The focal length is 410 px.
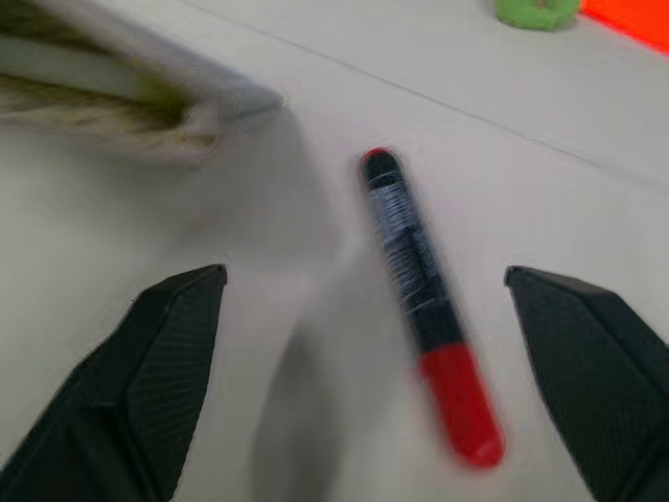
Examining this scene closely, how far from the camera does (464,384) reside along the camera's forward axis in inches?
4.94

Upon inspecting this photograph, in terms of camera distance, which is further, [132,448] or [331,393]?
[331,393]

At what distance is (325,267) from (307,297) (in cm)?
1.6

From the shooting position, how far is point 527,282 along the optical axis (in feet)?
0.305

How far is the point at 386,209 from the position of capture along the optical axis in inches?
6.35

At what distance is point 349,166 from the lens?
194 mm

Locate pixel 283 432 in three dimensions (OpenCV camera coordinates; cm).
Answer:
(-1.3, 5.3, 11.9)

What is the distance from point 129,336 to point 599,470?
0.079 meters

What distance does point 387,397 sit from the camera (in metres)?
0.130

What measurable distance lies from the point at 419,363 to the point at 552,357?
60 millimetres

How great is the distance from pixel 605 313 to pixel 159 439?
0.076 m

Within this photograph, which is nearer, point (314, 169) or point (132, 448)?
point (132, 448)

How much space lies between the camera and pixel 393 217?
6.25 inches

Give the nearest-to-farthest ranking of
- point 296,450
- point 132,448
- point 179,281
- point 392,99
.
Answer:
point 132,448, point 179,281, point 296,450, point 392,99

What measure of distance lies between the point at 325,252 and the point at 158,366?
0.335 feet

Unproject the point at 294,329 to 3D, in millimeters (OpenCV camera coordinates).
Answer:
(-12, 27, 138)

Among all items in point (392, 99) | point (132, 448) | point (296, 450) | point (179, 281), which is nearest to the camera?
point (132, 448)

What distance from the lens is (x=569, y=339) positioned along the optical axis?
0.075 metres

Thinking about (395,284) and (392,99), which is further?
(392,99)

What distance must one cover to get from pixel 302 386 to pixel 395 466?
0.116 feet

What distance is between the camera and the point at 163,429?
0.066 m

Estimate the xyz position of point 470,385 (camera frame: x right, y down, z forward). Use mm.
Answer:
(43, 41, 126)

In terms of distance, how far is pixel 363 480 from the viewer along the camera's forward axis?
0.114m
